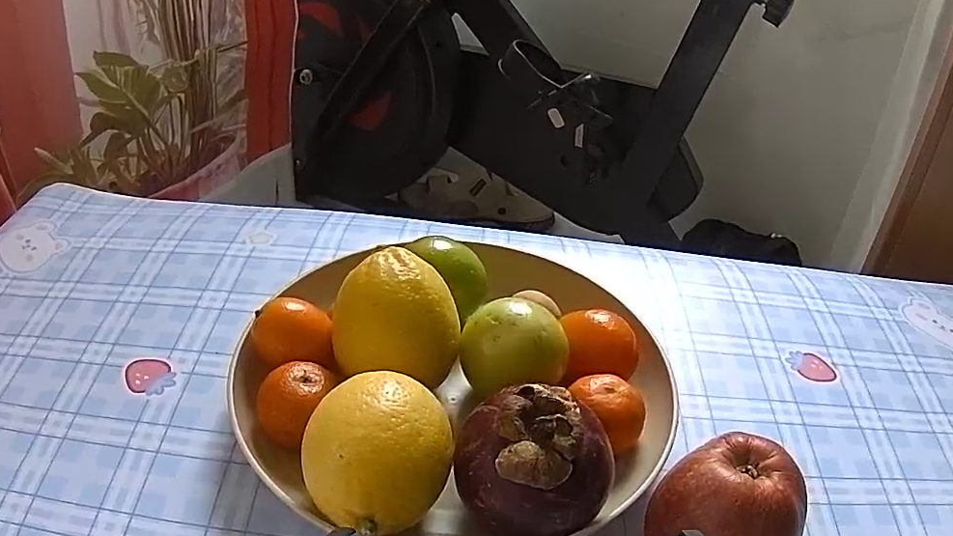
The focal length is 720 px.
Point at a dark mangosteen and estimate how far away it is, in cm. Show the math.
Position in the image: (534, 460)
Opposite edges: (475, 407), (592, 520)
Apparent size = sqrt((592 - 475)^2 + (520 - 407)^2) = 163 px
Physical size: about 5.8 cm
Depth = focal length * physical size / apparent size = 720 * 5.8 / 163 = 25.6 cm
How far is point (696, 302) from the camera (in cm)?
41.1
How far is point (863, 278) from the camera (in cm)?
47.1
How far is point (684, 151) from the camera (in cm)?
98.7
